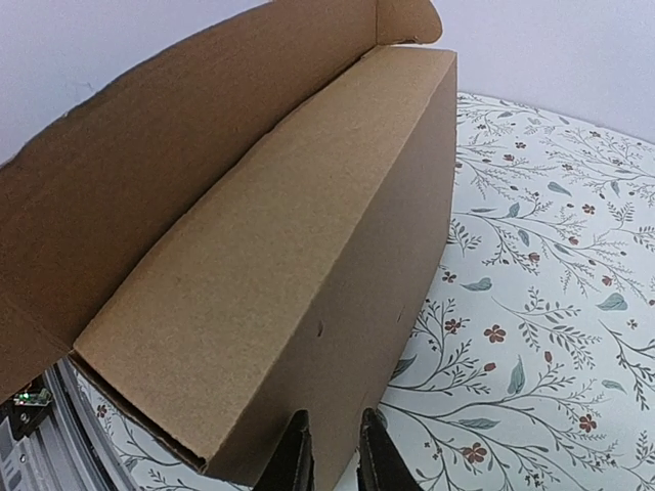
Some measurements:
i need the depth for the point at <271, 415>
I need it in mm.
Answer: About 78 mm.
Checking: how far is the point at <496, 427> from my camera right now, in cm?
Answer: About 19.9 cm.
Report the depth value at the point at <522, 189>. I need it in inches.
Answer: About 13.9 in.
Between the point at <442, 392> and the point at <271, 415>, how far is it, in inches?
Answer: About 7.5 in.
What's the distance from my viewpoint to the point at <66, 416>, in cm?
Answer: About 25.8 cm.
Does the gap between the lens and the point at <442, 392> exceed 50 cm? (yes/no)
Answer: No.
